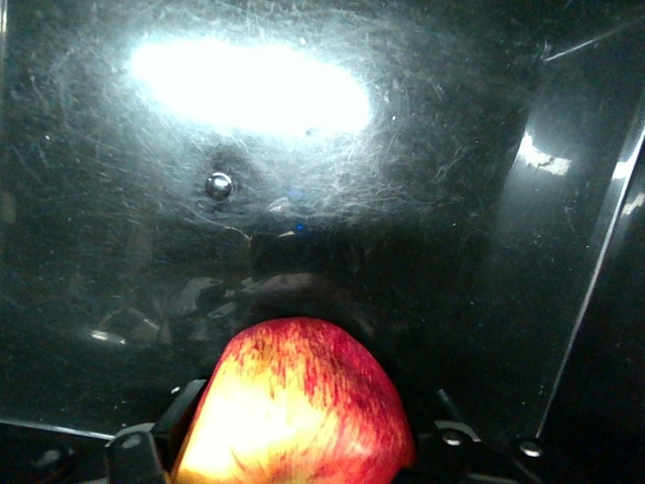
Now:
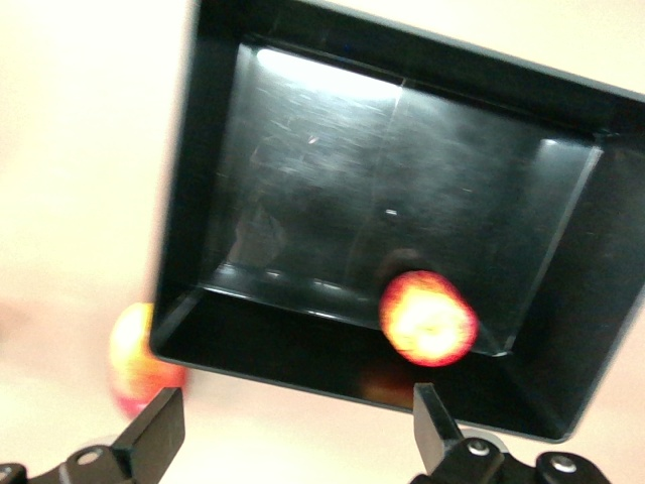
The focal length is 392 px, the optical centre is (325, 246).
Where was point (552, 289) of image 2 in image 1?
[624, 353]
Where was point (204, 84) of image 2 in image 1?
out of view
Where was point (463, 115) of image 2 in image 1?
out of view
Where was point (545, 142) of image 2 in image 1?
out of view
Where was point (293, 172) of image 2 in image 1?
out of view
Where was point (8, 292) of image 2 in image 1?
out of view
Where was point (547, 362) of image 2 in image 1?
out of view
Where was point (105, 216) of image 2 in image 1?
out of view
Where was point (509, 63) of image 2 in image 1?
out of view
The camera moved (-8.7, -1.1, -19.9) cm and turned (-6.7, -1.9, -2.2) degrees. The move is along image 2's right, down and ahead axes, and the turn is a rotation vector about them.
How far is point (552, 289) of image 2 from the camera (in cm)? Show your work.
Match in image 1: (624, 353)
Lens distortion: small
Without the rotation = (624, 353) rotated by (6.7, 1.9, 2.2) degrees = (633, 319)
Shift in x = 633 - 552 = 81 px
Pixels from centre = 633 - 325 = 308 px
Depth = (focal length * move right - pixels from centre * move ahead) / shift = (392 * (-8.7) - 308 * (-19.9)) / 81 = (-3410.4 - (-6129.2)) / 81 = 2718.8 / 81 = 33.6 cm
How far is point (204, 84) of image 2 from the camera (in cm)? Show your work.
Match in image 1: out of view, so can't triangulate
Estimated depth ~ 24.9 cm
